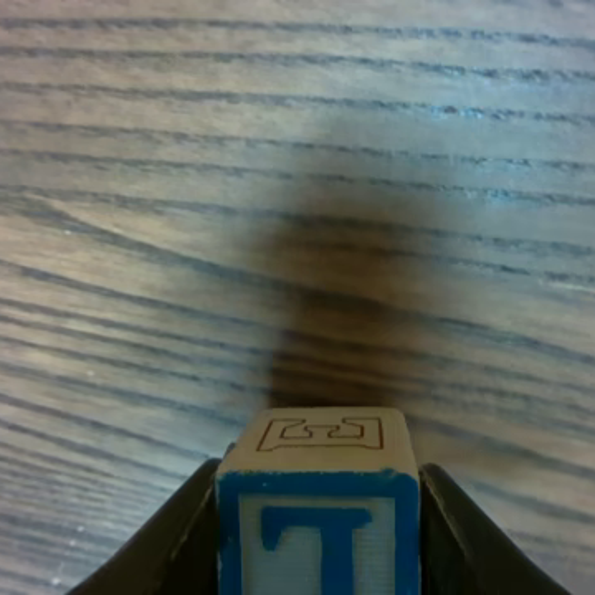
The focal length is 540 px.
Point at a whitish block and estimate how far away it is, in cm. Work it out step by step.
Location: (316, 476)
Endpoints: (217, 501), (417, 501)
Size in pixels = 417 − 217 = 200 px
Actual size ≈ 3.0 cm
Distance = focal length × actual size / size in pixels = 540 × 3.0 / 200 = 8.1 cm
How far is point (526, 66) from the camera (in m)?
0.101
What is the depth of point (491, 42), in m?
0.101
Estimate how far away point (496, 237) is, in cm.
10.5
